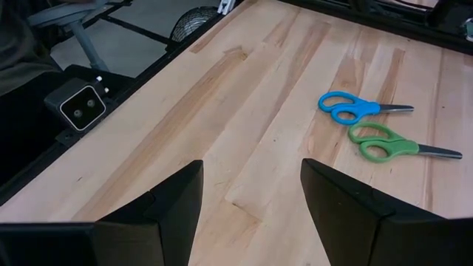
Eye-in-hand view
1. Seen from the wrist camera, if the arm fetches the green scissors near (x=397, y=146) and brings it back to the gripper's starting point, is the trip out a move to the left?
no
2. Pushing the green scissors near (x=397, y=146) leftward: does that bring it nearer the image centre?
yes
